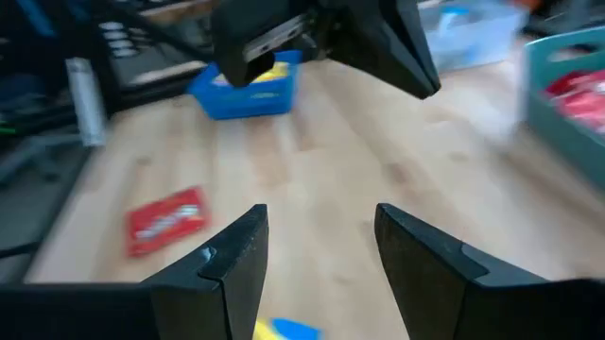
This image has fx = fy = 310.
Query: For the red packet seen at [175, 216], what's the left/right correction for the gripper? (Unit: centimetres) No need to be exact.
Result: Maybe 14 cm to the left.
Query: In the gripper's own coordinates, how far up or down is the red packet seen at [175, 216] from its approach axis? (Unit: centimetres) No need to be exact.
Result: Move 10 cm down.
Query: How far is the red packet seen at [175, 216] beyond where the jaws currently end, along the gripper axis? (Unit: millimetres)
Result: Close to 185 mm.
